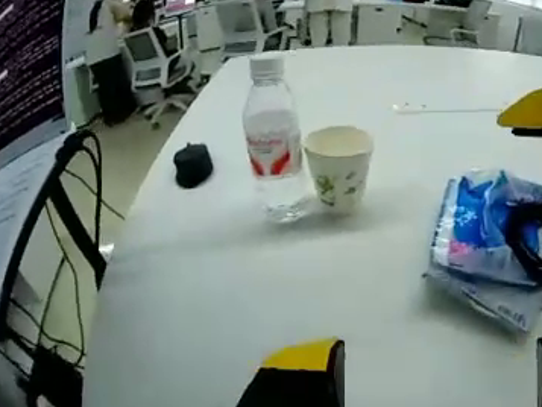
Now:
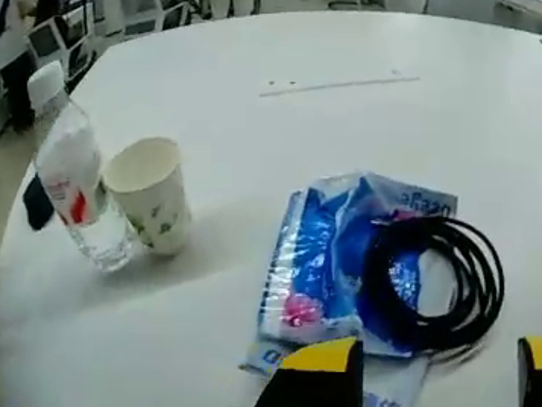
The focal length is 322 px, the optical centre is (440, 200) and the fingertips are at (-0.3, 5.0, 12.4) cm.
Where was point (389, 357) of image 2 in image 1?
[521, 285]
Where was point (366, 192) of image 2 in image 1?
[504, 181]
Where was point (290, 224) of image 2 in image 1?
[449, 198]
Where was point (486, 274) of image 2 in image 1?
out of view
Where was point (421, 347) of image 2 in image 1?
out of view
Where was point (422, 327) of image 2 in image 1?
out of view
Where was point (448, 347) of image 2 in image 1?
out of view
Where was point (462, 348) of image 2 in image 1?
out of view
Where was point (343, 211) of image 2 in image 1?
[490, 192]
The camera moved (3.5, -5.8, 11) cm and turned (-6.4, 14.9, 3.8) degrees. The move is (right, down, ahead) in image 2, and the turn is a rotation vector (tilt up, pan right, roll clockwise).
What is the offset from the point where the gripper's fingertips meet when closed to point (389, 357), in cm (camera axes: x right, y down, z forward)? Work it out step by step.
In image 1: (521, 285)
Lens distortion: too large to triangulate
Depth ≈ 19.4 cm
Right of the camera ≈ -3.4 cm
Down from the camera ≈ 10.5 cm
Offset = (right, down, depth) - fingertips = (-3.4, 10.5, 19.4) - (-0.3, 5.0, 12.4) = (-3.1, 5.5, 7.0) cm
If I closed now, would that point be between the fingertips? no
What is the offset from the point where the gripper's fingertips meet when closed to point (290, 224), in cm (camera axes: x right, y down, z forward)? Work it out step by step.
In image 1: (449, 198)
Lens distortion: too large to triangulate
Depth ≈ 23.1 cm
Right of the camera ≈ -11.6 cm
Down from the camera ≈ 1.9 cm
Offset = (right, down, depth) - fingertips = (-11.6, 1.9, 23.1) - (-0.3, 5.0, 12.4) = (-11.3, -3.1, 10.7) cm
If I closed now, would that point be between the fingertips? no
